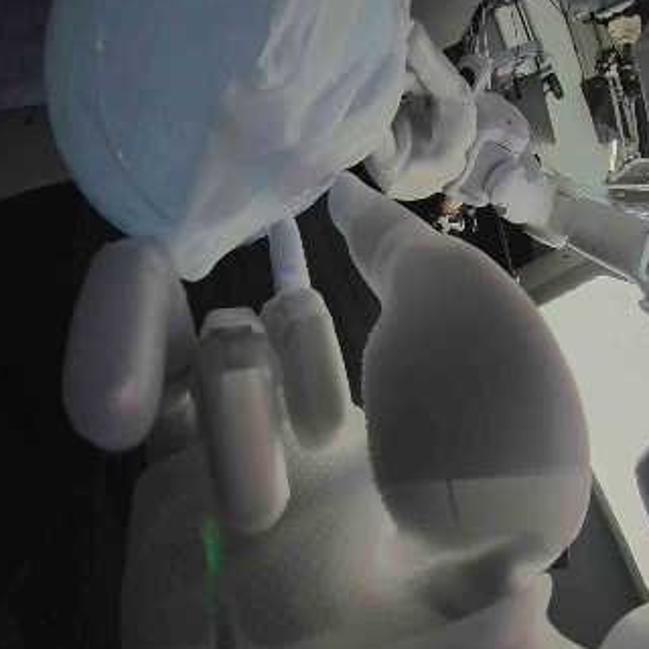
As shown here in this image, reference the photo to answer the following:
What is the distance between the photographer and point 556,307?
2.105 metres

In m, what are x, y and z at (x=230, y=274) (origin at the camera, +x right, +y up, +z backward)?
(-0.346, 0.139, -0.967)

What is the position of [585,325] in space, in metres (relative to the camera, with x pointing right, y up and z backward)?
(2.298, -0.084, -1.736)

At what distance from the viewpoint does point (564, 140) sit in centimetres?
188.9

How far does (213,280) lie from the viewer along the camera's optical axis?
0.879 m

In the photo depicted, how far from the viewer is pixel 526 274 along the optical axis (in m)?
2.623

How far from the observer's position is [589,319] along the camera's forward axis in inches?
67.85

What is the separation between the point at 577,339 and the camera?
1.744m

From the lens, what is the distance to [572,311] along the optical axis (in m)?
1.917

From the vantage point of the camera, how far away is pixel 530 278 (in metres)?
2.556

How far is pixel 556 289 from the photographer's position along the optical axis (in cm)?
221.5
